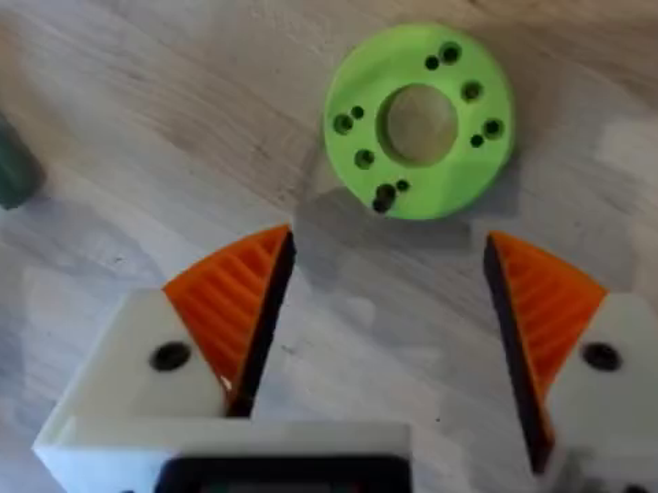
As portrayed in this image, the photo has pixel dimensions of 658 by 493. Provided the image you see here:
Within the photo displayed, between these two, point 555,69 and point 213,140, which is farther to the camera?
point 213,140

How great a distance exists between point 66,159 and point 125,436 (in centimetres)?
22.8

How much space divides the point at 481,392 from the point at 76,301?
0.821 ft

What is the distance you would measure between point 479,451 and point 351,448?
211mm

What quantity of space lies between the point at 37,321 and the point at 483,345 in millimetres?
276

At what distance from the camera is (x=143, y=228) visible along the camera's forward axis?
11.80 inches

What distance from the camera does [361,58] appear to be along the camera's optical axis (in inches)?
9.01

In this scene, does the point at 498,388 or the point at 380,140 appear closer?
the point at 380,140

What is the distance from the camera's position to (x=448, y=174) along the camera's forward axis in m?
0.230

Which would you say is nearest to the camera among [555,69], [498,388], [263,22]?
[555,69]

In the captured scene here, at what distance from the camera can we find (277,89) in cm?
26.0

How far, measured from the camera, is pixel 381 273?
272 mm

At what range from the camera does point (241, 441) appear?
0.371 feet

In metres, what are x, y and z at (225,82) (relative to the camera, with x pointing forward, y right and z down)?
(0.265, -0.053, -0.085)

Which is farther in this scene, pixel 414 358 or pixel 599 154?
pixel 414 358

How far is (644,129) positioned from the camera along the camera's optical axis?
0.729 feet

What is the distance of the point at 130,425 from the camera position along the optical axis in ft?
0.401

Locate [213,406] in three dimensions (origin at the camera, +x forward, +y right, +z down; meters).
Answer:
(0.127, -0.028, 0.039)

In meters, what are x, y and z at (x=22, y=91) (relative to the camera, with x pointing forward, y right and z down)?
(0.295, -0.170, -0.087)

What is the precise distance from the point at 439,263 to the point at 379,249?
3.3 centimetres

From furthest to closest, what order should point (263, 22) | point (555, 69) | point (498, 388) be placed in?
1. point (498, 388)
2. point (263, 22)
3. point (555, 69)

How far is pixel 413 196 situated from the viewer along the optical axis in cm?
23.7

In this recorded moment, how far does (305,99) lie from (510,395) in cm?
19.5
